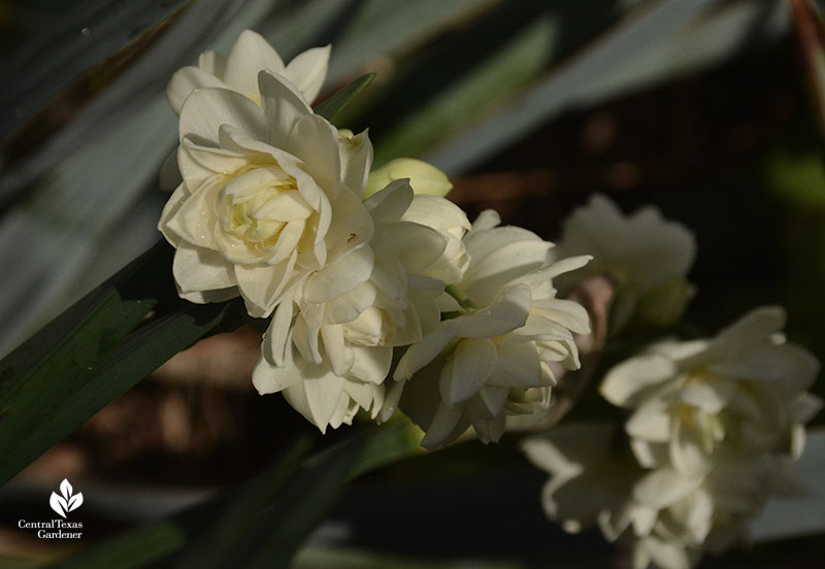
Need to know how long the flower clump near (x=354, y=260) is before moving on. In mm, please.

I'd put the flower clump near (x=354, y=260) at 96 mm.

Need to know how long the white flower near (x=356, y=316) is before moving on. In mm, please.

I'd put the white flower near (x=356, y=316) at 48 mm.

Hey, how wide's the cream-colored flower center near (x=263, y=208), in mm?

The cream-colored flower center near (x=263, y=208): about 18 mm.

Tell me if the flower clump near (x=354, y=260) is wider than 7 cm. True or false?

False

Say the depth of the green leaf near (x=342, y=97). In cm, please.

About 25.0 cm from the camera.

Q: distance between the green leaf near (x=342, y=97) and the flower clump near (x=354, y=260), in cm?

I get 4.0 cm.

